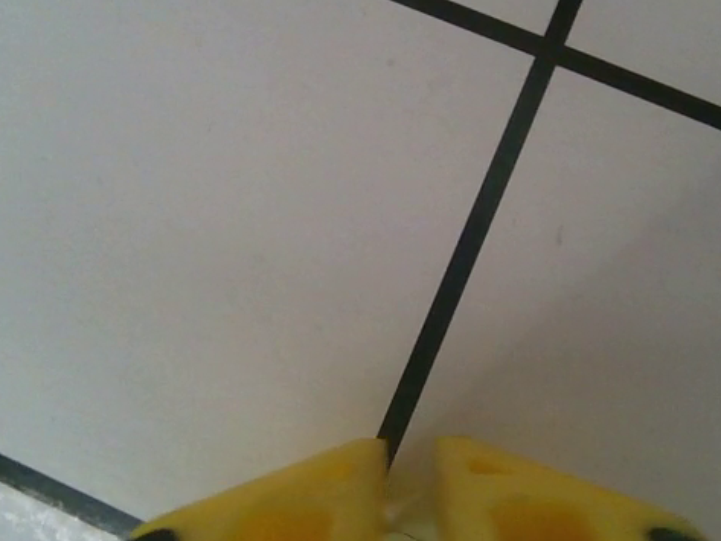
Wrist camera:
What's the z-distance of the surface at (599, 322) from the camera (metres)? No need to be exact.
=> 0.10
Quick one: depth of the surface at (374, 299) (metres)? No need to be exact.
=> 0.10
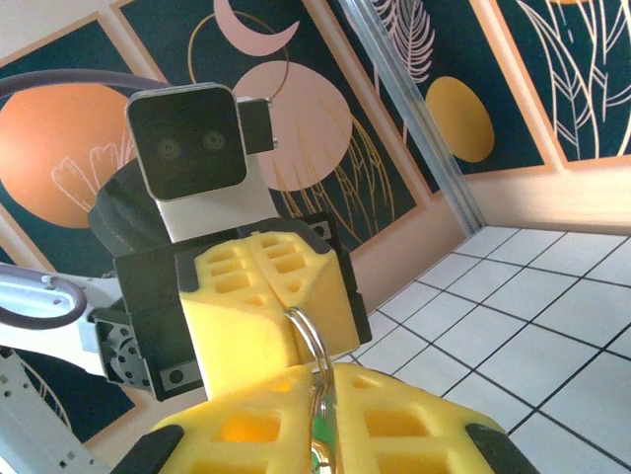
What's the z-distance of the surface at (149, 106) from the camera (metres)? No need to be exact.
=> 0.14
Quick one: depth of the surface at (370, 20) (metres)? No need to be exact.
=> 0.77
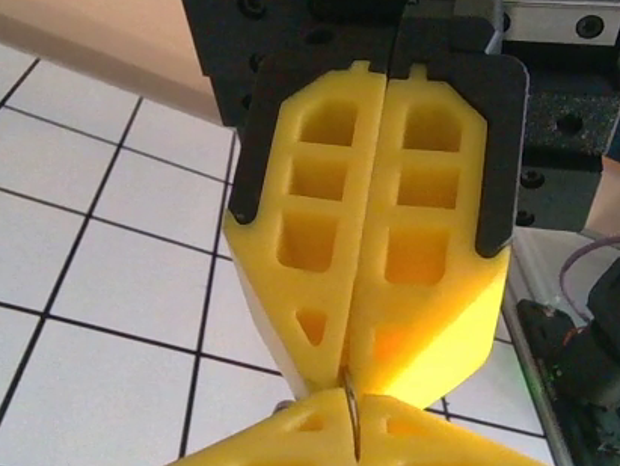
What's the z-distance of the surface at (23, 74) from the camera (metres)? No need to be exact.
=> 0.56
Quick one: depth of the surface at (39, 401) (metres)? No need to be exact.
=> 0.35
